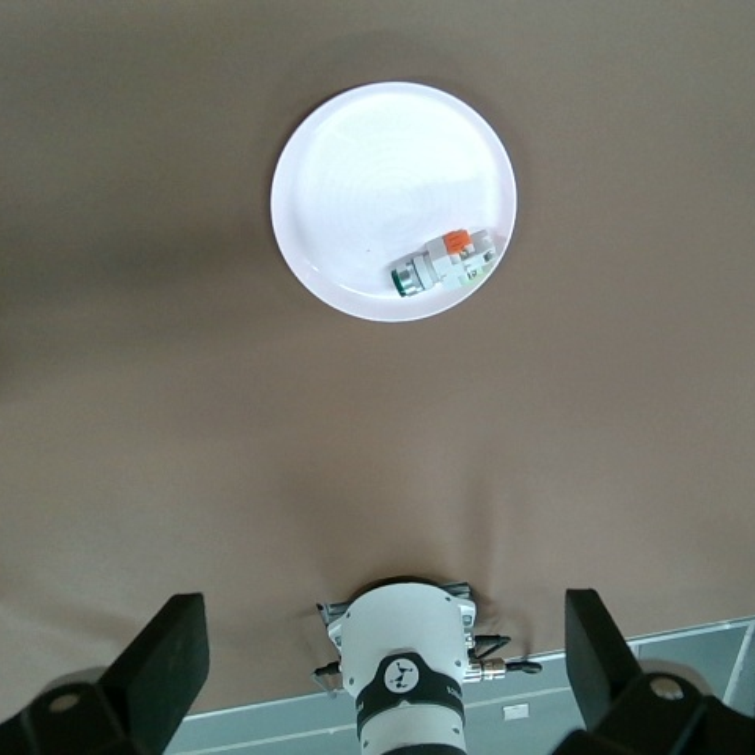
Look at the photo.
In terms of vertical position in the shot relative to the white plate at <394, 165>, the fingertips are further down.
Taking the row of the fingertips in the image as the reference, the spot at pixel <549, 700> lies below it.
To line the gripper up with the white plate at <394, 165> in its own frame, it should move 1.0 centimeters to the left and 18.4 centimeters up.
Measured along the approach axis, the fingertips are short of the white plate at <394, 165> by 31.0 centimeters.
